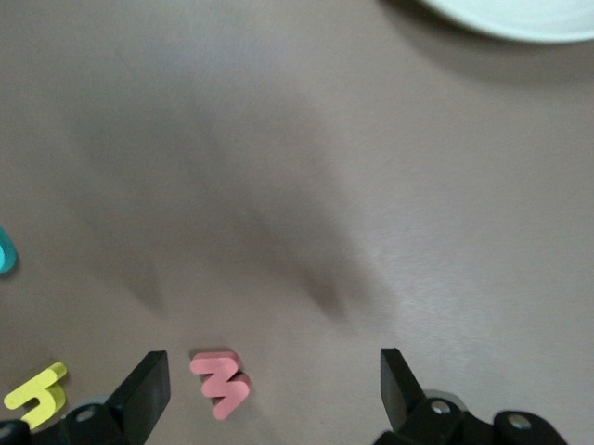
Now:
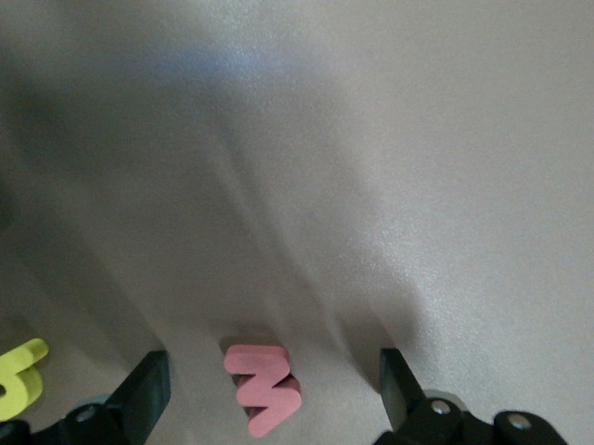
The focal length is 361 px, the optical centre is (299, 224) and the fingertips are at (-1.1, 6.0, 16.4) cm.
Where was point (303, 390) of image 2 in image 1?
[253, 382]
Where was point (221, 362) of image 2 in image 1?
[189, 367]
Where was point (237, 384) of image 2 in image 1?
[204, 382]
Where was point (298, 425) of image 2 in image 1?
[252, 409]
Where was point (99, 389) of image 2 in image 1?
[101, 391]
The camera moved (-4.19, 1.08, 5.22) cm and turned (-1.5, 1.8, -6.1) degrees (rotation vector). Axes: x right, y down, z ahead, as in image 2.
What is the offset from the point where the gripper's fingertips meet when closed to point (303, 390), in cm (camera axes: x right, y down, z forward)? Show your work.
Same point in image 1: (253, 382)
Lens distortion: small
With the camera's turn undone = (253, 382) rotated by (1.5, -1.8, 6.1) degrees = (226, 365)
Parallax in x = 226 - 303 = -77 px
Pixels from centre = 226 - 299 = -73 px
Depth = (focal length · move right - pixels from centre · move ahead) / parallax = (361 · (-4.19) - (-73) · 5.22) / (-77) = (-1512.59 - (-381.06)) / (-77) = -1131.53 / (-77) = 14.7 cm
Right of the camera = (x - centre x) · depth / focal length = (303 - 299) · 14.7 / 361 = 0.2 cm
Down from the camera = (y - centre y) · depth / focal length = (390 - 224) · 14.7 / 361 = 6.8 cm
From the fingertips = (right, down, depth) - fingertips = (0.2, 6.8, 14.7) - (-1.1, 6.0, 16.4) = (1.3, 0.8, -1.7) cm
If I closed now, would that point be between the fingertips? yes
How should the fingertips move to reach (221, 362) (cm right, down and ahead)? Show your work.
Same point in image 1: (189, 367)
Lens distortion: small
With the camera's turn undone = (189, 367) rotated by (1.5, -1.8, 6.1) degrees = (163, 345)
Parallax in x = 163 - 221 = -58 px
Pixels from centre = 163 - 299 = -136 px
Depth = (focal length · move right - pixels from centre · move ahead) / parallax = (361 · (-4.19) - (-136) · 5.22) / (-58) = (-1512.59 - (-709.92)) / (-58) = -802.67 / (-58) = 13.8 cm
Right of the camera = (x - centre x) · depth / focal length = (221 - 299) · 13.8 / 361 = -3.0 cm
Down from the camera = (y - centre y) · depth / focal length = (362 - 224) · 13.8 / 361 = 5.3 cm
From the fingertips = (right, down, depth) - fingertips = (-3.0, 5.3, 13.8) - (-1.1, 6.0, 16.4) = (-1.9, -0.7, -2.6) cm
If I closed now, would that point be between the fingertips? yes
